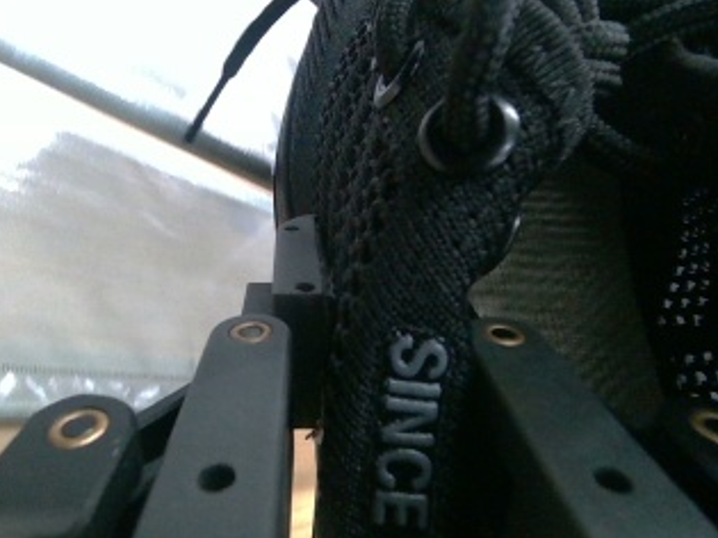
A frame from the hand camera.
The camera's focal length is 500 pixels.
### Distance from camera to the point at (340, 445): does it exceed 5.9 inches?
No.

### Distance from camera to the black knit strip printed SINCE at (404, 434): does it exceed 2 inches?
Yes.

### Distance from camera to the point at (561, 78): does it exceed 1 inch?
Yes.

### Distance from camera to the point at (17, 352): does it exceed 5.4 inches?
Yes.

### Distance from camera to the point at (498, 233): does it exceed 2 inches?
Yes.

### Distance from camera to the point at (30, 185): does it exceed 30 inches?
No.

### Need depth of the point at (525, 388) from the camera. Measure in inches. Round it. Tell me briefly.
Maybe 3 inches.

